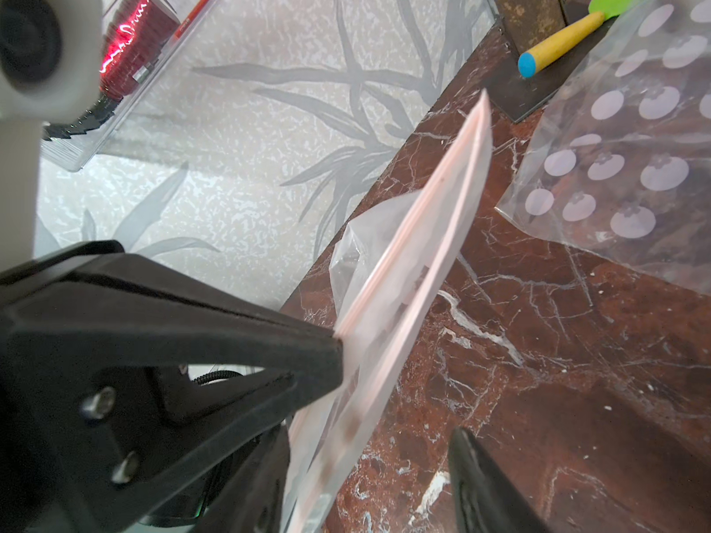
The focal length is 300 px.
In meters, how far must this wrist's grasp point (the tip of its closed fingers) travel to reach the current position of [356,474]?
0.228

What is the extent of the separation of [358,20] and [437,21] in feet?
0.517

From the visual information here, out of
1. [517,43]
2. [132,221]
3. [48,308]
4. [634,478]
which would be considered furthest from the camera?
[132,221]

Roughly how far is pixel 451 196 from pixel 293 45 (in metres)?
0.524

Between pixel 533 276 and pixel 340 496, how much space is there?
25.9 cm

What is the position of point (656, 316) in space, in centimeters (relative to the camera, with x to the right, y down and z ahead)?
(19.5, 3.0, 18.6)

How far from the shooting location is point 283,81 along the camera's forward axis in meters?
0.498

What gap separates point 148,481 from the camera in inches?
3.34

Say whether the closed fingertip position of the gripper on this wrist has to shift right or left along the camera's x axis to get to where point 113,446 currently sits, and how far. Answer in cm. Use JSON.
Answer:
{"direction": "left", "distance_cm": 6.7}

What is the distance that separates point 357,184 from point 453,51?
304 mm

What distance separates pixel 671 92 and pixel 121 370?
1.283 feet

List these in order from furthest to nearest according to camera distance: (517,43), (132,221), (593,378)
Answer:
1. (132,221)
2. (517,43)
3. (593,378)

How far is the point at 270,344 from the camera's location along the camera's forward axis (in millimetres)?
87

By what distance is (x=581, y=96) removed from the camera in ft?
0.975

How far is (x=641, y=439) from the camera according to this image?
16.5 cm

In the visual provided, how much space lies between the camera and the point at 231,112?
48.8 centimetres

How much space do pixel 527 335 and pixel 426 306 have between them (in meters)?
0.196

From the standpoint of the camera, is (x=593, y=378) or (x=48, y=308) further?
(x=593, y=378)

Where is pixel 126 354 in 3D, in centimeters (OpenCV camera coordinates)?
(-5.5, 2.0, 7.4)

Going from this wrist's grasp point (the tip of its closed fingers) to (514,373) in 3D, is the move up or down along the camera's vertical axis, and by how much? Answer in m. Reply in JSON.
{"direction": "down", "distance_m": 0.027}

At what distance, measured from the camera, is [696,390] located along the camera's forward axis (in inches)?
6.28

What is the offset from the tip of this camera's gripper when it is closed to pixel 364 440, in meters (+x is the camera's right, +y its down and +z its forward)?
(-0.001, 0.001, 0.002)

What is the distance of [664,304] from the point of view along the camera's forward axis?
186 millimetres

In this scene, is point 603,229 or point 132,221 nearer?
point 603,229

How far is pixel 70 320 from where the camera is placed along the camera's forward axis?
6.9 centimetres

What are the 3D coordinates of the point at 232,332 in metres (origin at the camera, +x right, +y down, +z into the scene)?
(-0.034, 0.017, 0.083)
